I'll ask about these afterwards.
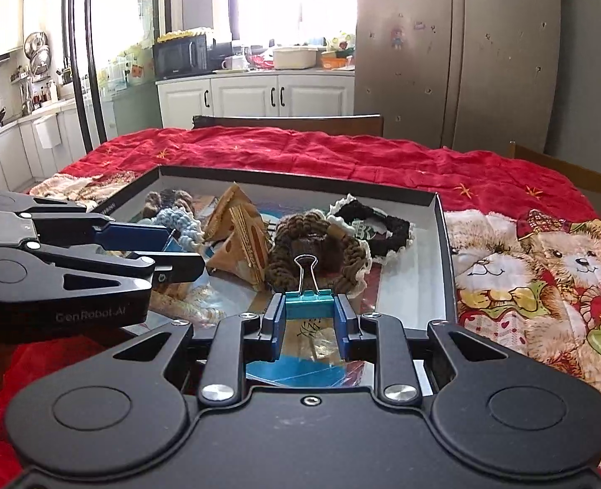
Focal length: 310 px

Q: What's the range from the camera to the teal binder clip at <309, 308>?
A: 5.4 inches
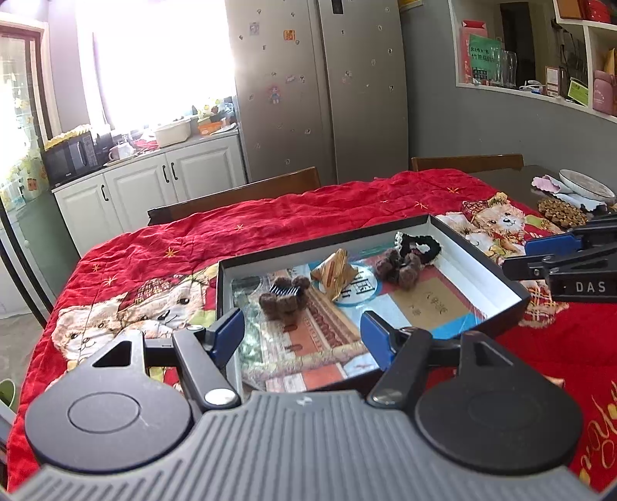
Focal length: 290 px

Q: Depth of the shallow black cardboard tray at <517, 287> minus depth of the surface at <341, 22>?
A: -33.0 inches
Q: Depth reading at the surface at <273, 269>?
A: 15.0 inches
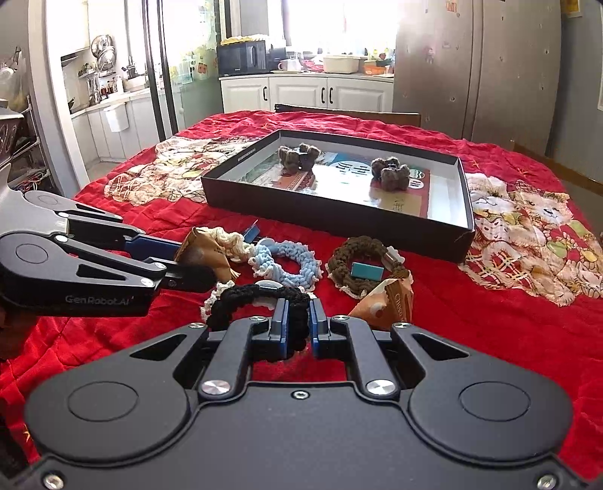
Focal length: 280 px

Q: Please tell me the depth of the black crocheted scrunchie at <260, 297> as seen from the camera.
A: 5.7 inches
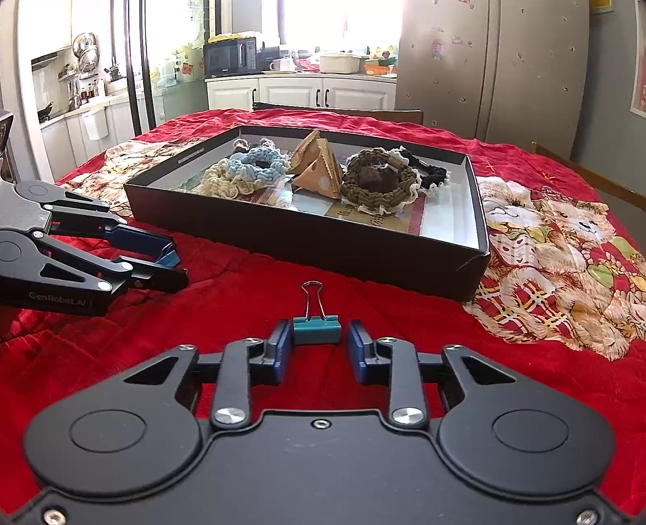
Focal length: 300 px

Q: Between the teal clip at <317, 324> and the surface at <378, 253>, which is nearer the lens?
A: the teal clip at <317, 324>
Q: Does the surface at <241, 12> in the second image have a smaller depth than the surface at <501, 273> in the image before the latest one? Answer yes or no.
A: no
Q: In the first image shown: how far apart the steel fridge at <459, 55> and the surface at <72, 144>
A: 110.2 inches
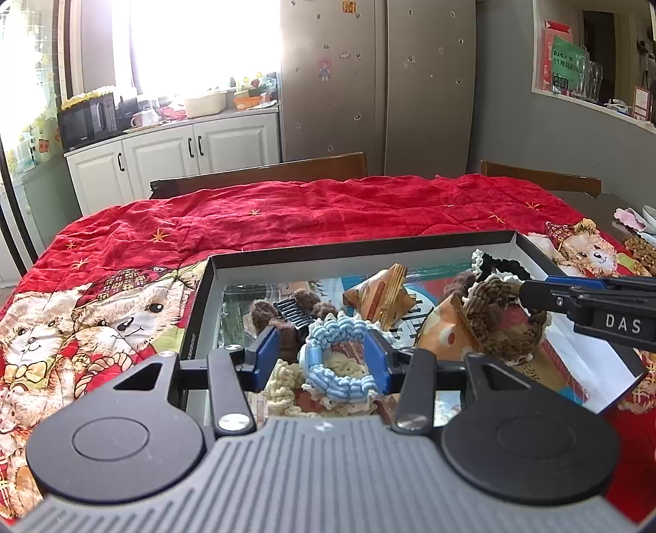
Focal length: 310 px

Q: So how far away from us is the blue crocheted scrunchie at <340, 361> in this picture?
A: 7.3 inches
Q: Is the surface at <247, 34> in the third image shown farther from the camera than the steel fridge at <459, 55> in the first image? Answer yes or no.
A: yes
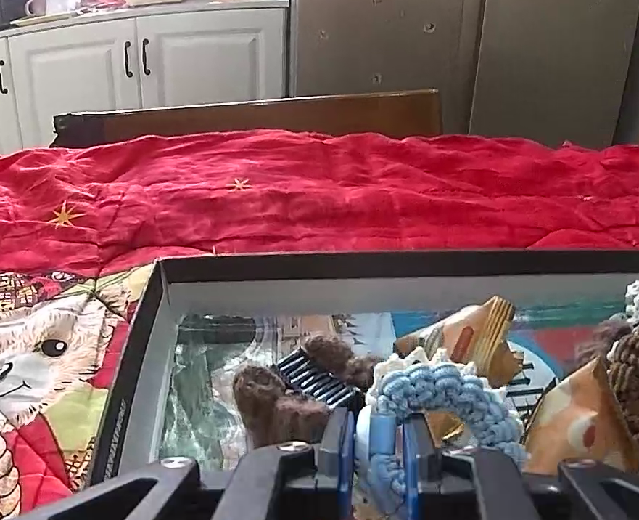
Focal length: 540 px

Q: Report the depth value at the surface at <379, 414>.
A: 5.8 inches
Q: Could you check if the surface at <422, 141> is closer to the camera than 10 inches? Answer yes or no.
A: no
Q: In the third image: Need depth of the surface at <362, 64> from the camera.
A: 67.0 inches
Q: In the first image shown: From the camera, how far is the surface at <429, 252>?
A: 9.4 inches
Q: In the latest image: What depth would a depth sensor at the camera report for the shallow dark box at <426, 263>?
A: 10.5 inches
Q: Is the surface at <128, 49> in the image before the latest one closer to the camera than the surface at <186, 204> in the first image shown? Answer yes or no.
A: no
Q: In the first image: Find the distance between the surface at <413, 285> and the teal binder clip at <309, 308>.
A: 4.5 inches
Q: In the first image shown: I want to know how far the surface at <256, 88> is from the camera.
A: 64.0 inches
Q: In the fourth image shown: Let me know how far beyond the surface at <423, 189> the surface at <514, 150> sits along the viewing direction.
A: 7.3 inches
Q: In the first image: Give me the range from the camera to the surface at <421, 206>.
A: 10.9 inches
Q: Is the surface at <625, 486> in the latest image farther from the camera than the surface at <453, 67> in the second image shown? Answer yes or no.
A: no
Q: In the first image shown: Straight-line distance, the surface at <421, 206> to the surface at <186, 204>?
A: 8.6 inches
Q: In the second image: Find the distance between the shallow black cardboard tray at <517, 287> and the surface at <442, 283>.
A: 3.8 inches
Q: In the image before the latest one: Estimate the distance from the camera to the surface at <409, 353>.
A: 4.0 inches
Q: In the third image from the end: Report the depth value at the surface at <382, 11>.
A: 59.4 inches
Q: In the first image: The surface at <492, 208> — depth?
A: 12.1 inches
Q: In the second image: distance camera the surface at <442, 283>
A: 12.8 inches
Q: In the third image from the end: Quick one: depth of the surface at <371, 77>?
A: 57.9 inches
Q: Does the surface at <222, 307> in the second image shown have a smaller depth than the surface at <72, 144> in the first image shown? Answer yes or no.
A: yes
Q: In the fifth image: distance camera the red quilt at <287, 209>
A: 15.9 inches
